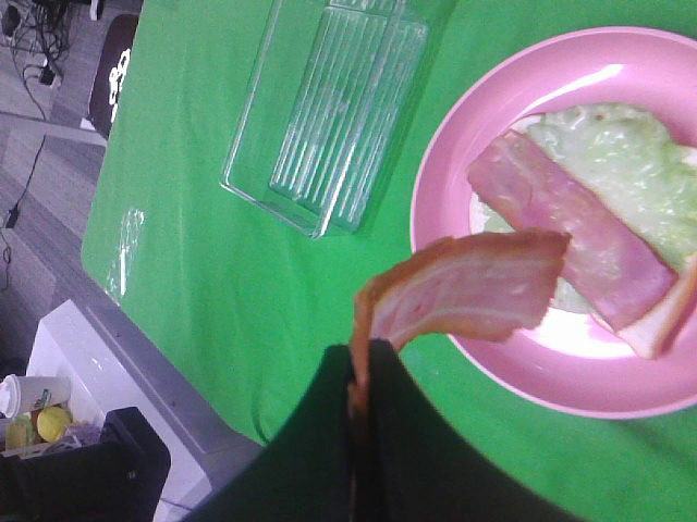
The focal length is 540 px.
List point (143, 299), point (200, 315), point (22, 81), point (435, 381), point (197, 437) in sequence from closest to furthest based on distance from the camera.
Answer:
point (435, 381) → point (200, 315) → point (143, 299) → point (197, 437) → point (22, 81)

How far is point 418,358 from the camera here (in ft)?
1.283

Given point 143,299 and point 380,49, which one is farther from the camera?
point 143,299

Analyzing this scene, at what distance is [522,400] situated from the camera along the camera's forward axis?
0.341 meters

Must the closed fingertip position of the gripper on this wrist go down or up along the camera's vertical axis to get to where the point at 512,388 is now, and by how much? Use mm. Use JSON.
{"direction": "down", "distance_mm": 53}

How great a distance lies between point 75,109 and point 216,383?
6.522 ft

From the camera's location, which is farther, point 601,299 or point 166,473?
point 166,473

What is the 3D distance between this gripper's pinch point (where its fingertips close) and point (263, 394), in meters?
0.397

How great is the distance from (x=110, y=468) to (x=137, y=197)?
0.990 feet

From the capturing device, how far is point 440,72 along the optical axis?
0.396m

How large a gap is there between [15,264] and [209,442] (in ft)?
6.159

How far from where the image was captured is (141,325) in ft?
2.090

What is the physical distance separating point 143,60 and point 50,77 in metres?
1.955

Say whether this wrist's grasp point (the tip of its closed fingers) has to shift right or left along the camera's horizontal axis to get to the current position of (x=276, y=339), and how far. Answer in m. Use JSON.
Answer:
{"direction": "left", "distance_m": 0.065}

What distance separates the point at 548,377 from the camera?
315mm

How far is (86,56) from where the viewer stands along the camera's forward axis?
6.962 feet

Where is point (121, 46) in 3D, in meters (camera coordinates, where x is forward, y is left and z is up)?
(1.233, 0.509, 0.438)

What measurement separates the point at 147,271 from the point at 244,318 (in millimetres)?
182

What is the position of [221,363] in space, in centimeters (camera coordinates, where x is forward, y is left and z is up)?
(53.6, 12.4, -12.1)

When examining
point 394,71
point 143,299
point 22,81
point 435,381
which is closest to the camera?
point 435,381

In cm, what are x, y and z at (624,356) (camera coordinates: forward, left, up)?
(29.9, -15.0, -6.3)

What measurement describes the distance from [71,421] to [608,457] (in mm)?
1202

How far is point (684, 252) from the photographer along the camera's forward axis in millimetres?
271

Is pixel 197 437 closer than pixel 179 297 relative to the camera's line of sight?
No

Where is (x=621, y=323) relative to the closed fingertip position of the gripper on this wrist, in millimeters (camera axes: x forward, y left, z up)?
(160, -139, -11)

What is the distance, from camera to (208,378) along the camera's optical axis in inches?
21.60

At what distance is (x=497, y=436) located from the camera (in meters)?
0.350
